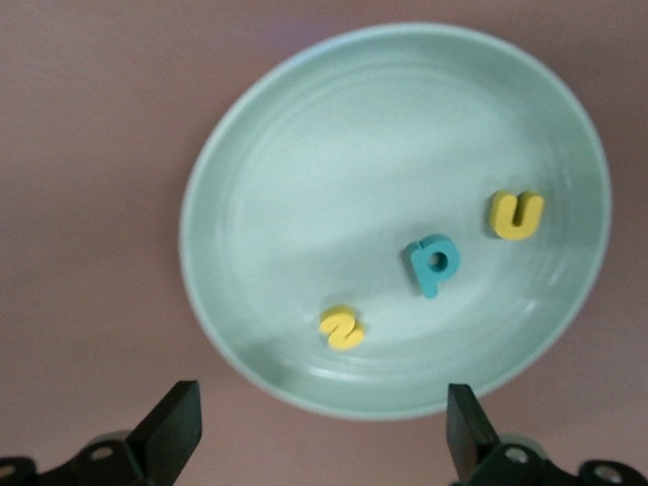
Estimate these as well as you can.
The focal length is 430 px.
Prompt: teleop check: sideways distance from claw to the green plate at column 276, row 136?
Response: 2.4cm left.

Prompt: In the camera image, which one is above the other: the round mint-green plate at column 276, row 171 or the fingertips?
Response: The round mint-green plate at column 276, row 171 appears above the fingertips in the camera image.

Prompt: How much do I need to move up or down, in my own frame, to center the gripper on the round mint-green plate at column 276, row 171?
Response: Nudge it 8.6cm up.

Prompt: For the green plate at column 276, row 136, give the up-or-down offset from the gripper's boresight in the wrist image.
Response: Target offset 10.1cm up.

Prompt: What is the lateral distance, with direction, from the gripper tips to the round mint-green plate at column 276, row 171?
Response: 2.5cm left, approximately.

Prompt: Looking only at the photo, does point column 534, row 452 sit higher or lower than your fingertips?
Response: Point column 534, row 452 is lower in the photo.

